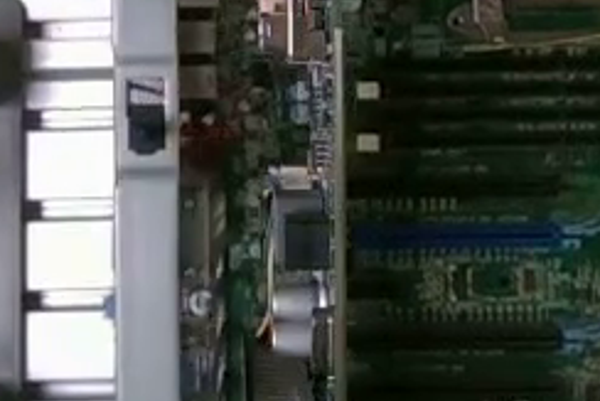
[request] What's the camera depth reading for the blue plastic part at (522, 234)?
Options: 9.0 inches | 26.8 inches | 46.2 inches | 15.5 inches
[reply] 15.5 inches
